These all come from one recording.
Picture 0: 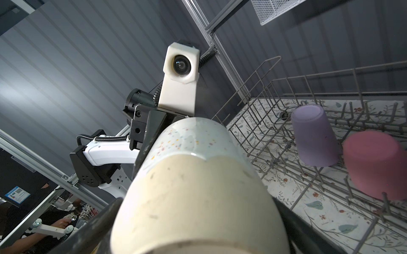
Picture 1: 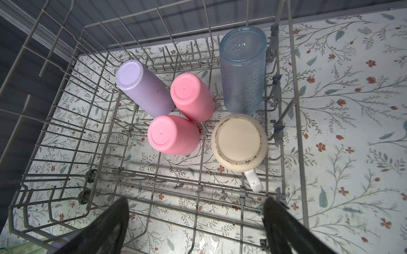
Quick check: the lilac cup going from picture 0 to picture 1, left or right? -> Left
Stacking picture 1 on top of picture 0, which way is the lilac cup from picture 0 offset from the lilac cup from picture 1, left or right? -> Right
